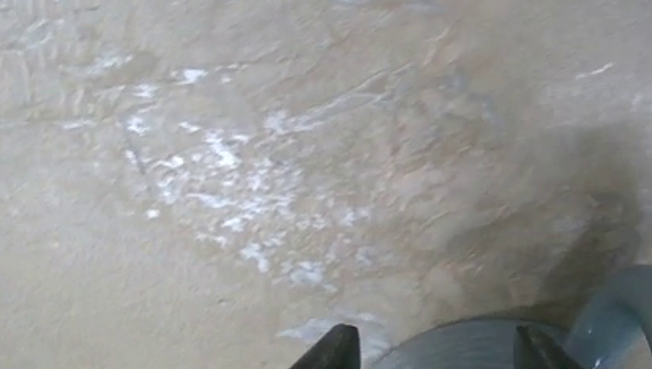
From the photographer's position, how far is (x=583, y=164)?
0.160 m

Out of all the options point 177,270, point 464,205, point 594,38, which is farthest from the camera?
point 177,270

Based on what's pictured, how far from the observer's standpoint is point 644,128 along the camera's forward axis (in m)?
0.153

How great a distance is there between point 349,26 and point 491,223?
0.059 metres

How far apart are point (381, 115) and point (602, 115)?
51mm

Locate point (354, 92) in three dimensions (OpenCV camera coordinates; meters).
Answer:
(0.007, -0.021, 0.161)

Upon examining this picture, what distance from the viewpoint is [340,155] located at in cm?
16.9

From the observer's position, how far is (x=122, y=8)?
16.0 centimetres

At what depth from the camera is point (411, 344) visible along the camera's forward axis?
0.628ft

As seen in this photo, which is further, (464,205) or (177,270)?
(177,270)

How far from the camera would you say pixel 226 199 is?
0.181m

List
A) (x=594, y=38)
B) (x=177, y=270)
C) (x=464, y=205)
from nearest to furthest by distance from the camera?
(x=594, y=38)
(x=464, y=205)
(x=177, y=270)

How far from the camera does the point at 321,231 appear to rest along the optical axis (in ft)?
0.594

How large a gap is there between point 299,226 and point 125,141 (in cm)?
4.6

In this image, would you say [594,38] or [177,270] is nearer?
[594,38]

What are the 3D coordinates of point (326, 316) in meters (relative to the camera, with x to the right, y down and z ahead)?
(0.000, 0.037, 0.195)

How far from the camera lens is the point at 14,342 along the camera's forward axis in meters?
0.216

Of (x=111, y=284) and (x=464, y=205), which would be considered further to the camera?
(x=111, y=284)

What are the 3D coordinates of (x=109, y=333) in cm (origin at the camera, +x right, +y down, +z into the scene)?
(-6.2, 4.4, 20.9)

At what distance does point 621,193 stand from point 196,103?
0.104 meters

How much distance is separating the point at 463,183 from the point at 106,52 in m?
0.086

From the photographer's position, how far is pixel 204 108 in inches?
6.65

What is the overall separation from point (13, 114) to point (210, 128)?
0.152 ft
